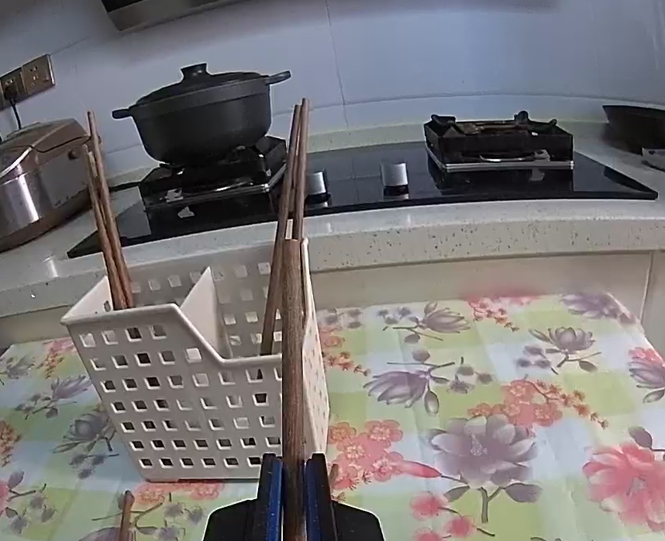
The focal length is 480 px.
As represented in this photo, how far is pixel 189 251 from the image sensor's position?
0.510 m

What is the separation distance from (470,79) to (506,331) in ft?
2.329

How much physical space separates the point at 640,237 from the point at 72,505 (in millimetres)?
613

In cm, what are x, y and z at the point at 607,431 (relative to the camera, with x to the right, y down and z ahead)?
(21.3, 11.2, 30.6)

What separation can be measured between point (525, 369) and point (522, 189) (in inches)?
10.54

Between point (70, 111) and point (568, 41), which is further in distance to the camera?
point (70, 111)

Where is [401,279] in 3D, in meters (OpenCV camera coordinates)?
(0.074, 0.009, 0.515)

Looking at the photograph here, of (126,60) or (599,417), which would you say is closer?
(599,417)

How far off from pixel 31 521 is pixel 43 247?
547 millimetres

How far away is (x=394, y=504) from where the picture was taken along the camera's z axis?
0.915 ft

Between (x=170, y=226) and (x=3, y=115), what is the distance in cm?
85.2

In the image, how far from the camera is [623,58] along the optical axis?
35.12 inches

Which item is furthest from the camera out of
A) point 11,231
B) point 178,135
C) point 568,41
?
point 568,41

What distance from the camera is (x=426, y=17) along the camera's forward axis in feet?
2.994

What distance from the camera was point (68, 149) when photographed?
840mm

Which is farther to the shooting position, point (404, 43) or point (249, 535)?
point (404, 43)

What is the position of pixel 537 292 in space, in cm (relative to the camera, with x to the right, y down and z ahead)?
(23.4, 1.8, 51.3)

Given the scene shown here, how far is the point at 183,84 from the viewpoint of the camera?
27.19 inches

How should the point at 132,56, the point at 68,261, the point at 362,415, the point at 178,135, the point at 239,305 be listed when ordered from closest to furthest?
the point at 239,305, the point at 362,415, the point at 68,261, the point at 178,135, the point at 132,56

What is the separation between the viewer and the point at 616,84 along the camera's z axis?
919 mm

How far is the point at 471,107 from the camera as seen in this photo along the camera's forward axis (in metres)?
0.984

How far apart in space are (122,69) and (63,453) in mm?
927

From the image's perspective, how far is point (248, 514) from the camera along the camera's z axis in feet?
0.285
